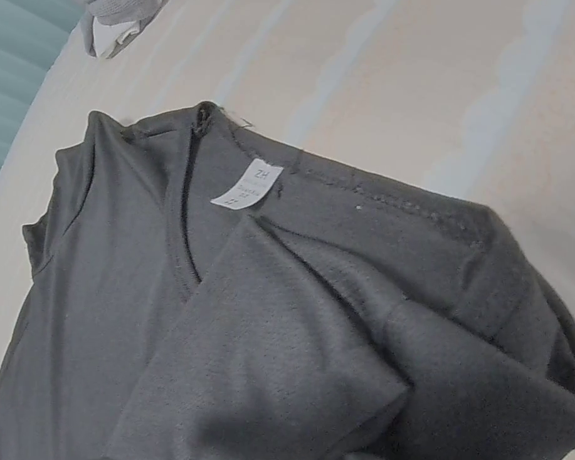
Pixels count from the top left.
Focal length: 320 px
- distance from camera to the surface at column 285, row 341: 10.8 cm
- estimated 3D distance, the surface at column 319, row 256 to the surface at column 332, row 154: 4.7 cm
- camera-to-surface at column 319, row 256 distance: 11.7 cm
- the surface at column 128, row 365 camera depth: 15.5 cm
- depth of the surface at column 165, row 19: 32.5 cm
- the surface at column 287, row 155 distance from viewpoint: 14.5 cm
- the surface at column 216, row 392 depth estimate: 11.2 cm
